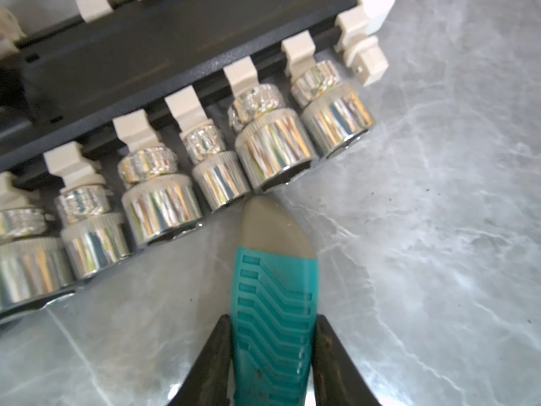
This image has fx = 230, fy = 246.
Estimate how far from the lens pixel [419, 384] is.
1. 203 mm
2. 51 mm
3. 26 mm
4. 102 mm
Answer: 4. 102 mm
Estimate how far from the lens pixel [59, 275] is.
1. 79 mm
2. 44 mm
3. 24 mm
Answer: 1. 79 mm
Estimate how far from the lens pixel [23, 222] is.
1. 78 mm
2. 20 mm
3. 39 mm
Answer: 1. 78 mm
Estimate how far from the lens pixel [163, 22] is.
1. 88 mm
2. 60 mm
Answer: 1. 88 mm
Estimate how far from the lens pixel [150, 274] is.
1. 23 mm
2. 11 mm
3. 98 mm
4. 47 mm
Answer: 3. 98 mm
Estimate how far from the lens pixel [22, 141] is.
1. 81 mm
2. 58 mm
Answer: 1. 81 mm
